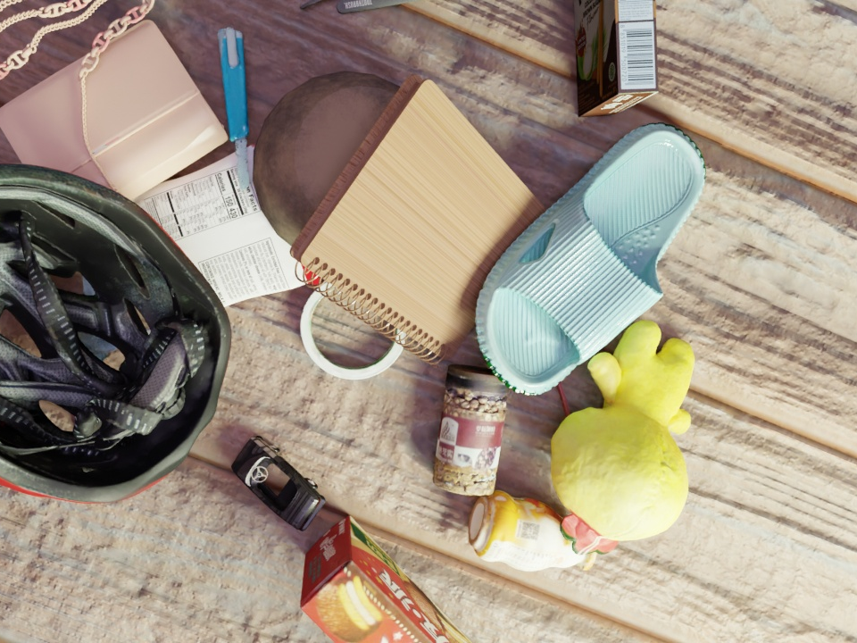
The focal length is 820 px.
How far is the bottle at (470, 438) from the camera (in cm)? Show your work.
Edges: (480, 367), (461, 494)
True size parallel to the image plane ≈ 11.3 cm
Size in the image = √((480 − 461)² + (494 − 367)²) = 128 px
Depth = focal length × true size ÷ size in the image = 820 × 11.3 ÷ 128 = 72.4 cm
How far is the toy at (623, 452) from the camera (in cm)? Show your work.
Edges: (626, 328), (616, 545)
True size parallel to the image plane ≈ 18.7 cm
Size in the image = √((626 − 616)² + (545 − 328)²) = 217 px
Depth = focal length × true size ÷ size in the image = 820 × 18.7 ÷ 217 = 70.7 cm
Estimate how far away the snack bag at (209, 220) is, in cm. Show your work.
Edges: (184, 175), (259, 296)
True size parallel to the image plane ≈ 12.3 cm
Size in the image = √((259 − 184)² + (296 − 175)²) = 142 px
Depth = focal length × true size ÷ size in the image = 820 × 12.3 ÷ 142 = 71.0 cm
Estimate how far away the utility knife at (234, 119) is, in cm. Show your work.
Edges: (229, 27), (245, 191)
True size parallel to the image plane ≈ 13.9 cm
Size in the image = √((245 − 229)² + (191 − 27)²) = 165 px
Depth = focal length × true size ÷ size in the image = 820 × 13.9 ÷ 165 = 69.1 cm
